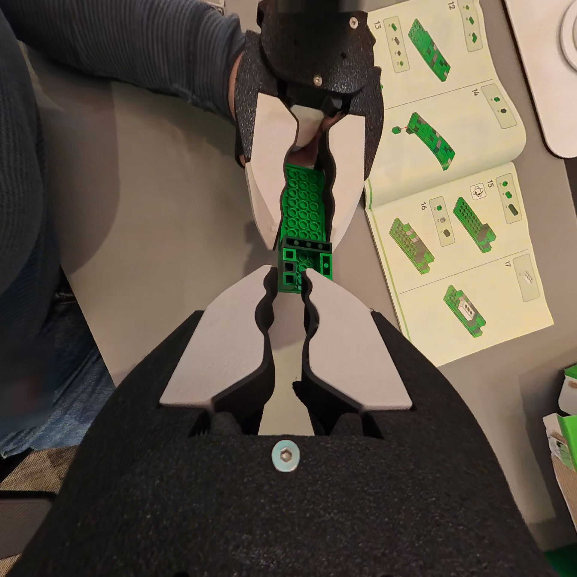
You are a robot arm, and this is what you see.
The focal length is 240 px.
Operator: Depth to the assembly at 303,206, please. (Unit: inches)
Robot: around 6.8 in
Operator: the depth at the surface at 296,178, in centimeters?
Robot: around 17.8 cm
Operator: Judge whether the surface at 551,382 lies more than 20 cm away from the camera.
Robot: yes
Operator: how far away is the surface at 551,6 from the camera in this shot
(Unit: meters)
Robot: around 0.260 m
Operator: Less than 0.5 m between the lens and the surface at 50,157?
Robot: yes
